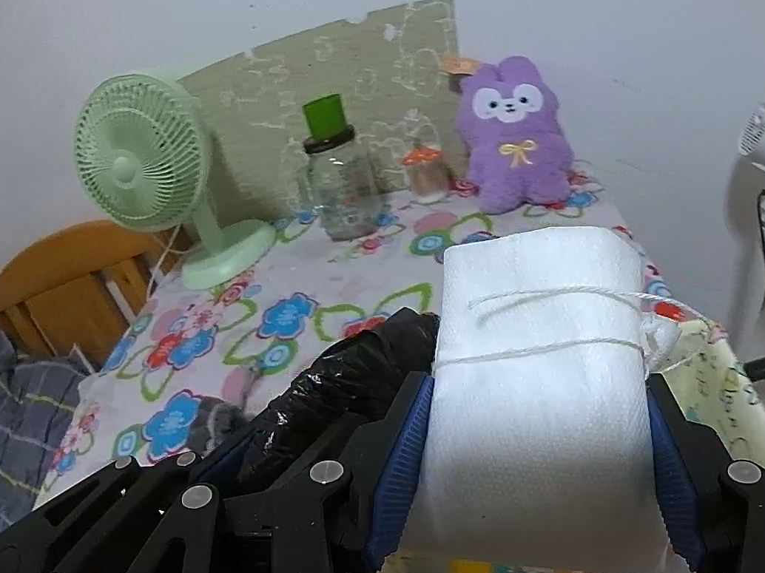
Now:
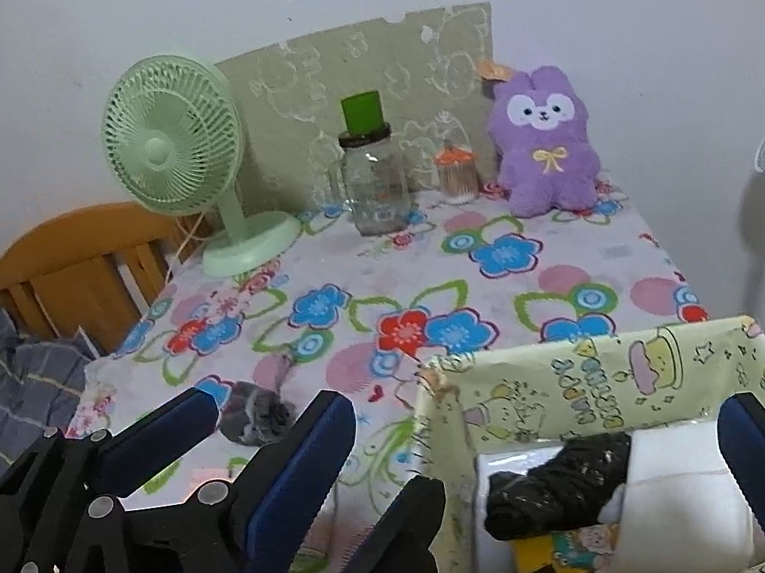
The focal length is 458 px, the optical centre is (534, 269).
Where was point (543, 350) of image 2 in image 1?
hidden
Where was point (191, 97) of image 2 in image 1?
[154, 115]
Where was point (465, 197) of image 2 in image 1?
[436, 195]
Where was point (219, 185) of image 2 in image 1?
[188, 198]
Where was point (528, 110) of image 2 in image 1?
[494, 103]
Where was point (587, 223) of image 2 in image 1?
[558, 217]
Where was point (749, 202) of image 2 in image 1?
[735, 187]
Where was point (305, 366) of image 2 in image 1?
[269, 378]
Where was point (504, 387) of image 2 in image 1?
hidden
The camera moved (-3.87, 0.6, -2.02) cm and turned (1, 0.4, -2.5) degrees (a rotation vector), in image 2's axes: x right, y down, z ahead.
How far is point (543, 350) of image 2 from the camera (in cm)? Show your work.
Same point in image 1: hidden, so can't triangulate
Estimated depth ≈ 24.6 cm
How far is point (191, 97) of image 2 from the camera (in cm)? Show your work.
Same point in image 1: (154, 115)
Lens distortion: too large to triangulate
Estimated depth ≈ 38.3 cm
